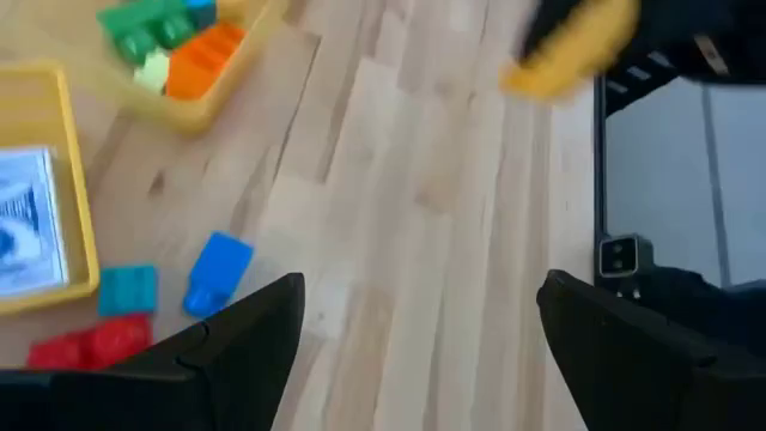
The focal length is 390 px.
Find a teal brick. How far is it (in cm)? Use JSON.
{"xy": [127, 289], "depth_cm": 26.0}
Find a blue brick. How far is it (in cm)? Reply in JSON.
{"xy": [220, 268], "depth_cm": 27.5}
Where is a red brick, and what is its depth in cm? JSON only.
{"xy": [91, 343], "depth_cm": 23.6}
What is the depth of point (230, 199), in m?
0.321
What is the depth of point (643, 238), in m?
0.409
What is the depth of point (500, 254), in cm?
40.2
